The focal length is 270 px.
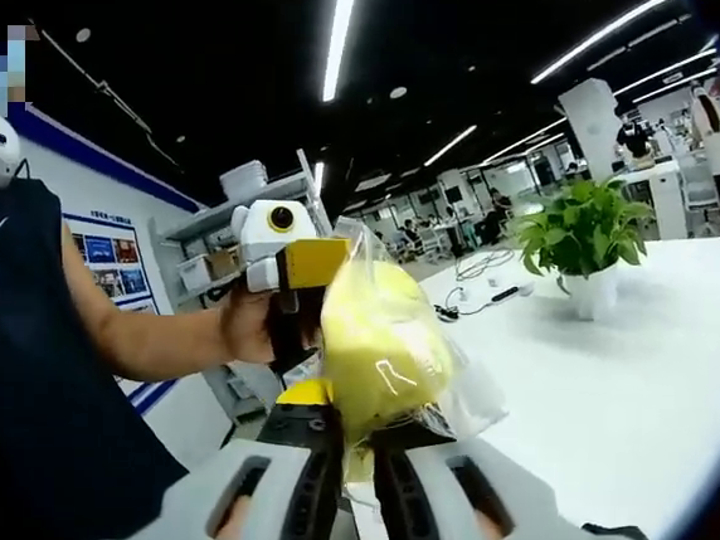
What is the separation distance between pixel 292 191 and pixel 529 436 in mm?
2333

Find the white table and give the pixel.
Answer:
(608, 392)

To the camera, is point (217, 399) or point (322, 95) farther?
point (322, 95)

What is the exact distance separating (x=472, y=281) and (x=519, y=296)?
0.386 metres

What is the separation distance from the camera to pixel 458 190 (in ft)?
16.930

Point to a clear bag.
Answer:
[384,348]

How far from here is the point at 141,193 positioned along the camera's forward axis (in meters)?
1.801

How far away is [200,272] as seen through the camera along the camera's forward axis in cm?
188.5

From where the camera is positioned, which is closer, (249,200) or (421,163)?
(249,200)

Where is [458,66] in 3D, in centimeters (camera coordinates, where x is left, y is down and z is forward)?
(-123.2, -250.1, 238.8)

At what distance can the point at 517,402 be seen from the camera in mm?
373

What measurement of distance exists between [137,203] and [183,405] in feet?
5.808

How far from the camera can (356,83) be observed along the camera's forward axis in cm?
243.4

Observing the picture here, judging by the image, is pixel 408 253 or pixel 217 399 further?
pixel 408 253

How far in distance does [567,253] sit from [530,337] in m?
0.226

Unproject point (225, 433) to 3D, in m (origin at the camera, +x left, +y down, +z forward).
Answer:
(1.146, 1.424, 1.755)

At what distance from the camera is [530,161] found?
4505 mm

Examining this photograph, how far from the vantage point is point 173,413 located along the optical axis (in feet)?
4.250

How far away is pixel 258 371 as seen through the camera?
3.681ft
